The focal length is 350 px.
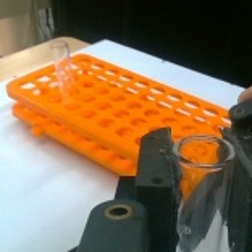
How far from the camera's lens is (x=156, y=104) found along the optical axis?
37.5 centimetres

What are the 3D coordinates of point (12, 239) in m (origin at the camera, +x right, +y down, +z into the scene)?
(-0.091, 0.092, 0.285)

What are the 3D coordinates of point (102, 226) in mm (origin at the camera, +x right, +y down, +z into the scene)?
(-5, 20, 69)

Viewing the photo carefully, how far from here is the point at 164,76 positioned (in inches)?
20.74

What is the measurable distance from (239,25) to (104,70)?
0.763 m

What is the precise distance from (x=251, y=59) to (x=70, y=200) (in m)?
0.902

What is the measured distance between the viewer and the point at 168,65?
0.560 metres

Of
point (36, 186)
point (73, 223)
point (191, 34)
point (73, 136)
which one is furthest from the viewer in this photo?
point (191, 34)

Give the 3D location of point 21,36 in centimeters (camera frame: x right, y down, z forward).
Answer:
(-53.0, -45.8, 191.2)

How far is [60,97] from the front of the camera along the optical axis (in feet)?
1.252

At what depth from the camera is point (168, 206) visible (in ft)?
0.262

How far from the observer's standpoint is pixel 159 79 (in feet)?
1.695

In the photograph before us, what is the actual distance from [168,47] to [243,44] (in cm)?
30.3

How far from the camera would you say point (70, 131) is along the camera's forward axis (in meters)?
0.376

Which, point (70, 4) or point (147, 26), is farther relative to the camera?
point (70, 4)

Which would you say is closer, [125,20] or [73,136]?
[73,136]

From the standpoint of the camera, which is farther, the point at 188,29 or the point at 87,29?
the point at 87,29

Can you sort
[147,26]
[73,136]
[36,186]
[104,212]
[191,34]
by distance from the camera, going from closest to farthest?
[104,212], [36,186], [73,136], [191,34], [147,26]

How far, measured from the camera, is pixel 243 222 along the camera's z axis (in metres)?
0.081

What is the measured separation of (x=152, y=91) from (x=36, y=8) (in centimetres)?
155.0

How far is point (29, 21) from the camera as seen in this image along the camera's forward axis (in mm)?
1831

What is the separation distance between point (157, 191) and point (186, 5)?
3.894 ft
